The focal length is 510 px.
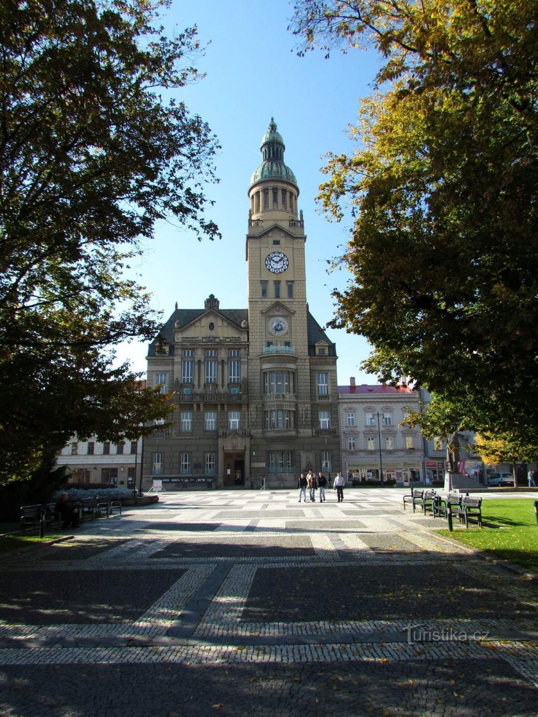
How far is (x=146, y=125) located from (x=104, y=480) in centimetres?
5235

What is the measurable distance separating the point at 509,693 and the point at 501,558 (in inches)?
254

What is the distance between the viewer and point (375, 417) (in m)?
60.6

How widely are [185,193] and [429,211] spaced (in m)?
5.74

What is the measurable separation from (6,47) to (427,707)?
1250 centimetres

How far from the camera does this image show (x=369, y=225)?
1141cm

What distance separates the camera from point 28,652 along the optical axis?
6129 mm

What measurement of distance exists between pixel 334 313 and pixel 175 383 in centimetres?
4397

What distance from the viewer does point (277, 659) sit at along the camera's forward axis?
5.71m

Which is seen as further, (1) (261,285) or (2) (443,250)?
(1) (261,285)

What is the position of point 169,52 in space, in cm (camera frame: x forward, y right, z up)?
(1154, -225, 695)

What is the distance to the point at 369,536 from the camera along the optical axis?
47.8ft

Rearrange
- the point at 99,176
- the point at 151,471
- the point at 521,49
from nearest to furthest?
the point at 521,49
the point at 99,176
the point at 151,471

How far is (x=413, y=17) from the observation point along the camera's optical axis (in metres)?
9.42

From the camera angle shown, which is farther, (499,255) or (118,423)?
(118,423)

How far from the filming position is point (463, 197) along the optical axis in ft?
30.4

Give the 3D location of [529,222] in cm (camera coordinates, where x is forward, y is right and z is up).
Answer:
(865, 443, 232)

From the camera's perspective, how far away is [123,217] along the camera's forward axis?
11.8 m

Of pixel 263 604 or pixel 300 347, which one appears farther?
pixel 300 347

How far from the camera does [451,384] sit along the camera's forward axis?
11852 millimetres

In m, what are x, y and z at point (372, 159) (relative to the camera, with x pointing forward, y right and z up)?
(13.43, 2.73, 5.26)

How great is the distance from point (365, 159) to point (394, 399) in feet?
164

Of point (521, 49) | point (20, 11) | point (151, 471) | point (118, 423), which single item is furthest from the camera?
point (151, 471)
